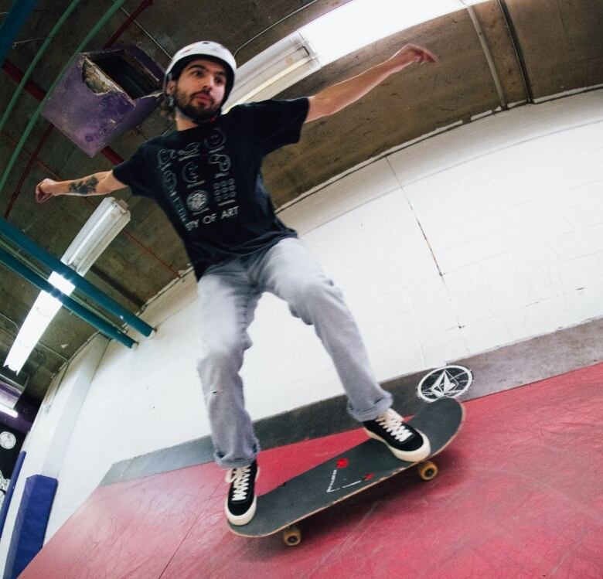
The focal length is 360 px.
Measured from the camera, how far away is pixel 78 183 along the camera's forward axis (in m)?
1.92

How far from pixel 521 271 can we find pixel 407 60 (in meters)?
1.35

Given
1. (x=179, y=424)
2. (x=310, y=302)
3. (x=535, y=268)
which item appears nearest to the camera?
(x=310, y=302)

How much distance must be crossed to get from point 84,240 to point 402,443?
3.34 meters

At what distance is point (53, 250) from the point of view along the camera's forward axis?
4305mm

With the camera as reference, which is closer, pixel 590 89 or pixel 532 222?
pixel 532 222

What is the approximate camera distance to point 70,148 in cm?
358

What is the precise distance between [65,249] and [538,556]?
16.3 feet

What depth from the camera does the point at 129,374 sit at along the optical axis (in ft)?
12.8

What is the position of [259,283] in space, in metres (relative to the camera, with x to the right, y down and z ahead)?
(-0.17, -0.02, 1.43)

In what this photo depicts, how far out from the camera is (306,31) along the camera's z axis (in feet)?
9.35

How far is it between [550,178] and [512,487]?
2374 millimetres

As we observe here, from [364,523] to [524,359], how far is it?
1.05 m

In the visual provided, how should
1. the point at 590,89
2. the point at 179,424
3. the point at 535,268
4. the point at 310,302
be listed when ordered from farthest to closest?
the point at 590,89
the point at 179,424
the point at 535,268
the point at 310,302

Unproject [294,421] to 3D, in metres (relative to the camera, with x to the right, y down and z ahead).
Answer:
(-0.04, 0.77, 2.10)

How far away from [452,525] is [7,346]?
652 centimetres

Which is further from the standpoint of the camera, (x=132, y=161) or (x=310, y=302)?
(x=132, y=161)

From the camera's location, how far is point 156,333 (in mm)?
4195

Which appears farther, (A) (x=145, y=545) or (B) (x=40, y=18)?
(B) (x=40, y=18)

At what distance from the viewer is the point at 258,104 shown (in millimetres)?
1567

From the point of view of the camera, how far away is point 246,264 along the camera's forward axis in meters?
1.45

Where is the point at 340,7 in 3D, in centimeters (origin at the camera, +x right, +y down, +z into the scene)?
(31, -228, 290)

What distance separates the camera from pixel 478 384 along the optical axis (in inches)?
64.2
